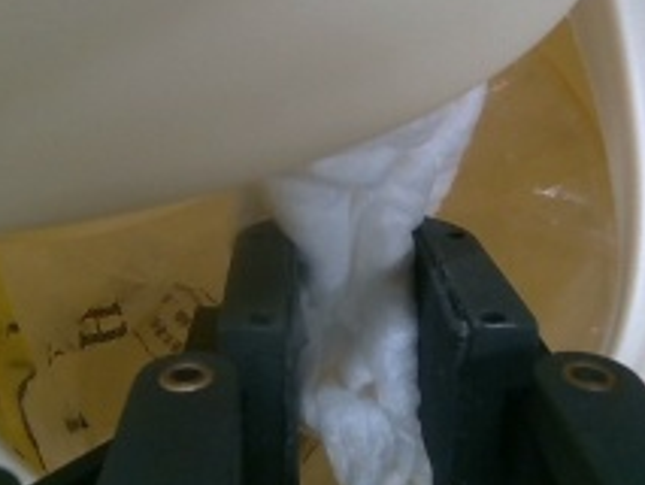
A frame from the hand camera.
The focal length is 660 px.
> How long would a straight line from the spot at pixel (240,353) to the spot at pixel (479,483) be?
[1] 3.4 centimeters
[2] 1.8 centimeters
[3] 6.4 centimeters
1
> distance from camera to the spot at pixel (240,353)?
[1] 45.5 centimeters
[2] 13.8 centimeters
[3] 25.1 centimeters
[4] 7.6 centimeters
4
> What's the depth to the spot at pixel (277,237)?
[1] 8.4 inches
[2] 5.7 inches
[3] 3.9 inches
3
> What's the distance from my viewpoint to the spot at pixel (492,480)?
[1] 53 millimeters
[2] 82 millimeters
2
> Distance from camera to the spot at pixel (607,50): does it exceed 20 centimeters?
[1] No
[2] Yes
1
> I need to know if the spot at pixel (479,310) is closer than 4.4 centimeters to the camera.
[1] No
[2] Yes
1
